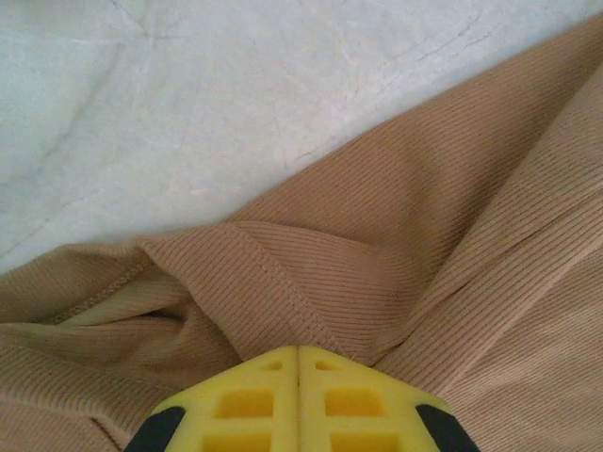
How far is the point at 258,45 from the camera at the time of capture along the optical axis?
0.12 m

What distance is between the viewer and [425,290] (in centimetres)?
10.5

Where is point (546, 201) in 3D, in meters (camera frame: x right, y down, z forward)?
(0.069, -0.007, 0.100)

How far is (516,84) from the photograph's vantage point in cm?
13.0

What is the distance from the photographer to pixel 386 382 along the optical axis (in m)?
0.07

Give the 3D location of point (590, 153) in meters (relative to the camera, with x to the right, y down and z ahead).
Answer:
(0.082, -0.021, 0.101)

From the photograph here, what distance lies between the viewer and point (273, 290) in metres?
0.10

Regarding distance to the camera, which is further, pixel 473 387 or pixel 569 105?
pixel 473 387

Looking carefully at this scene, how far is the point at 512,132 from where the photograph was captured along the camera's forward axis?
0.13 m

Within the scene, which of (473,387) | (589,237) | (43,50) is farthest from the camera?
(473,387)

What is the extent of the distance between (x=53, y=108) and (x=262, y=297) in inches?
3.62

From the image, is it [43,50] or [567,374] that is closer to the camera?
[43,50]

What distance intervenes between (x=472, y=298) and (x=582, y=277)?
0.08m

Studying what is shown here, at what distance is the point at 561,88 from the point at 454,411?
0.12 m

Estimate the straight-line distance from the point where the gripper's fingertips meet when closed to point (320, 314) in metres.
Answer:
0.02

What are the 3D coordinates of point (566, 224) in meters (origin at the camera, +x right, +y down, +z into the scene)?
(0.072, -0.001, 0.098)

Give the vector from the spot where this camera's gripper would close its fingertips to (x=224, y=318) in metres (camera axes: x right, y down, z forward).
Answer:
(-0.021, -0.009, 0.011)

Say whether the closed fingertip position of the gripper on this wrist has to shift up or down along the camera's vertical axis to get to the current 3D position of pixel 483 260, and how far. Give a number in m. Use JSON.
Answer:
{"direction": "up", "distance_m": 0.026}

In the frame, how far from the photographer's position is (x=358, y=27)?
0.13m

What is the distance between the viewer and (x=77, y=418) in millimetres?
109

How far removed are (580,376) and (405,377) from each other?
0.330 feet

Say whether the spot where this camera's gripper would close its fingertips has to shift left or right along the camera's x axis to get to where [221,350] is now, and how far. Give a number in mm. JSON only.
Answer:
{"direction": "left", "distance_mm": 24}

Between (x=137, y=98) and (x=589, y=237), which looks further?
(x=137, y=98)

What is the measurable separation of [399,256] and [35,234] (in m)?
0.12

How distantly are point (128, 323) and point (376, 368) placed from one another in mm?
76

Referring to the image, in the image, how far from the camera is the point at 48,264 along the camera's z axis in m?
0.12

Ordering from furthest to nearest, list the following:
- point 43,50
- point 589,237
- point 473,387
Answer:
point 473,387
point 43,50
point 589,237
